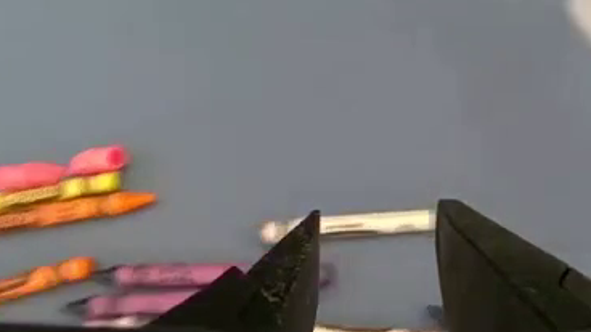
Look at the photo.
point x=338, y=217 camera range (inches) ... 8
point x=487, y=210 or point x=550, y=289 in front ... point x=550, y=289
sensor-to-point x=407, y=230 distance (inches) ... 8
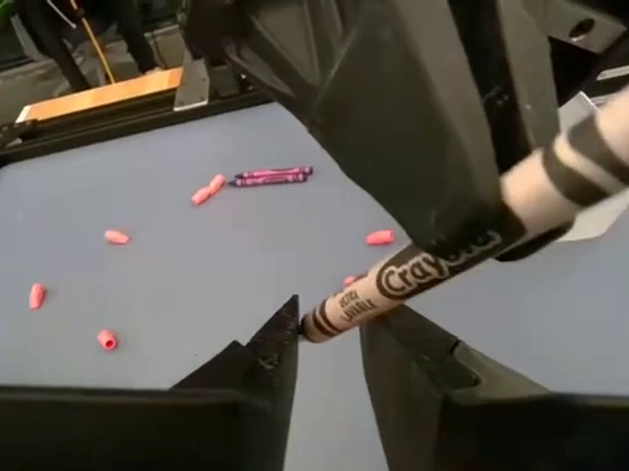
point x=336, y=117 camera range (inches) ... 3
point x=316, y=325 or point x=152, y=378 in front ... point x=316, y=325
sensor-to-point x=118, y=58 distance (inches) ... 98
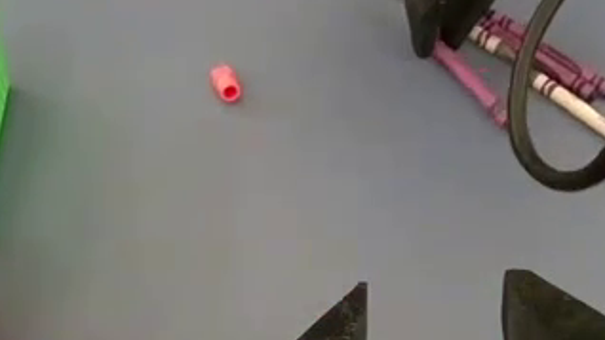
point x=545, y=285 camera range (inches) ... 4
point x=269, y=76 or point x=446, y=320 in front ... point x=446, y=320
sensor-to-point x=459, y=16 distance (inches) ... 12
